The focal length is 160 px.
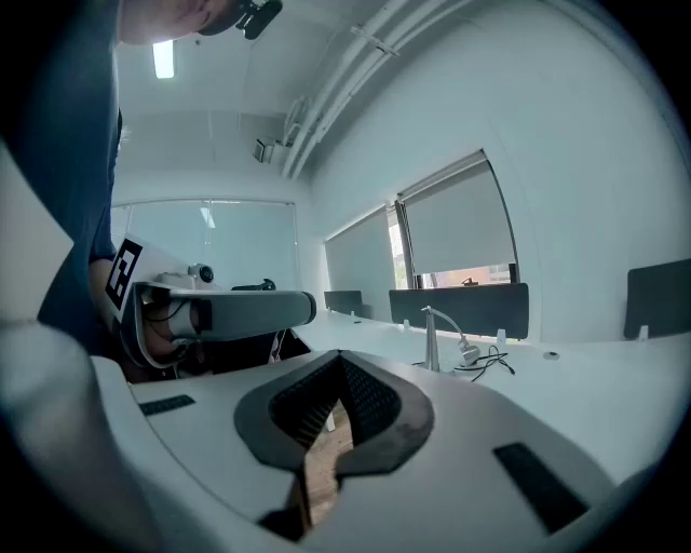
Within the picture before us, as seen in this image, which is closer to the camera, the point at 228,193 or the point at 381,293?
the point at 381,293

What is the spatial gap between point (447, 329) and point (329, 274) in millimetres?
1801

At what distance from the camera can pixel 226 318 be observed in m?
0.08

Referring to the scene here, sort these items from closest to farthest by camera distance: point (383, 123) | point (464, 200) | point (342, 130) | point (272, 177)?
point (464, 200) < point (383, 123) < point (342, 130) < point (272, 177)

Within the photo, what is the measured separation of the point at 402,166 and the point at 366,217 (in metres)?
0.62

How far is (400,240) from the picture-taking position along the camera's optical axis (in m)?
1.34

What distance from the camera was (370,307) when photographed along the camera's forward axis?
161.5 cm

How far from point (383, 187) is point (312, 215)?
1475 mm

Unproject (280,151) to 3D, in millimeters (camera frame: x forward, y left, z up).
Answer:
(1988, 951, 1785)

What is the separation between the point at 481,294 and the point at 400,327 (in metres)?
0.57

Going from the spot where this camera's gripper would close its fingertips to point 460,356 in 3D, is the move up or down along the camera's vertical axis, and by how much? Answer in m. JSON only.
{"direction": "down", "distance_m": 0.291}

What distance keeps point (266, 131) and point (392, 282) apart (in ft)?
10.36

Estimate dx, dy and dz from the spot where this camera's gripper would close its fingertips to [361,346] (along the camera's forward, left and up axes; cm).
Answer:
(74.4, -9.6, -35.0)

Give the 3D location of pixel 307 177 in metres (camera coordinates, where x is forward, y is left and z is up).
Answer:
(2.479, 0.632, 1.600)

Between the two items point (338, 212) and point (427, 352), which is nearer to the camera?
point (427, 352)

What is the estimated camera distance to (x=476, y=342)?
2.021ft

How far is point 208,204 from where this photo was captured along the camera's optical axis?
1.72 meters

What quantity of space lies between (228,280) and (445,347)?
7.445 ft

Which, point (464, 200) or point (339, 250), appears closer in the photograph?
point (464, 200)

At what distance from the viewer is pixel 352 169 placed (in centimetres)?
158.2

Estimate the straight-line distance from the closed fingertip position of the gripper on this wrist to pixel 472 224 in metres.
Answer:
1.14

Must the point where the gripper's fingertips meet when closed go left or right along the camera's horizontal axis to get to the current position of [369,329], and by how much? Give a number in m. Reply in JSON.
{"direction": "right", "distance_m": 0.182}

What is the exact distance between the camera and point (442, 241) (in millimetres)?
1029

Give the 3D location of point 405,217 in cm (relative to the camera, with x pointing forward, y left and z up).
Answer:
(127.7, -50.5, 46.1)

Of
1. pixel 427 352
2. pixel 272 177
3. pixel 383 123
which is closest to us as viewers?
pixel 427 352

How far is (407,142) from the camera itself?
1.00 metres

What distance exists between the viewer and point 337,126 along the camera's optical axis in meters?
1.77
